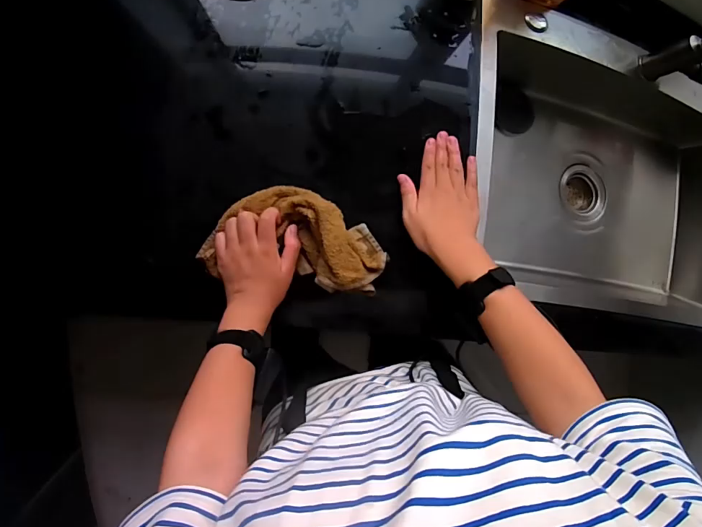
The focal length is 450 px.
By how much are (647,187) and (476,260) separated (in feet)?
2.350

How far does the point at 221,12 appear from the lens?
0.535 m

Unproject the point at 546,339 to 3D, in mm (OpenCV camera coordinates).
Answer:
(190, 68, 398)

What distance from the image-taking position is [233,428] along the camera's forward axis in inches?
14.68

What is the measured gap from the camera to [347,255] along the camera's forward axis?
51.5cm

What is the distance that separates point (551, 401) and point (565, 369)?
0.115 ft

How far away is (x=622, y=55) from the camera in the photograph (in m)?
0.557

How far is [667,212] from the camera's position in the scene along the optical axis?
31.31 inches

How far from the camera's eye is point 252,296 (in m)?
0.498

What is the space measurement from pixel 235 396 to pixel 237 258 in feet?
0.561

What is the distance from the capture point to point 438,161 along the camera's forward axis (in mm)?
542

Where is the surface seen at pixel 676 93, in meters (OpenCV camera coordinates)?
(0.552, -0.322, 0.574)

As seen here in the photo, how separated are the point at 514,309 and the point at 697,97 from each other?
0.589 m

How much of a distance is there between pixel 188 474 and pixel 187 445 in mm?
29

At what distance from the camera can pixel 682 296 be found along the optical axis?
0.734 metres

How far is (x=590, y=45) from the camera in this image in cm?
55.4

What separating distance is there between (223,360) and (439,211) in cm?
29.1

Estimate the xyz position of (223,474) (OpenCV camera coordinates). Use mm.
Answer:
(-105, 170, 323)
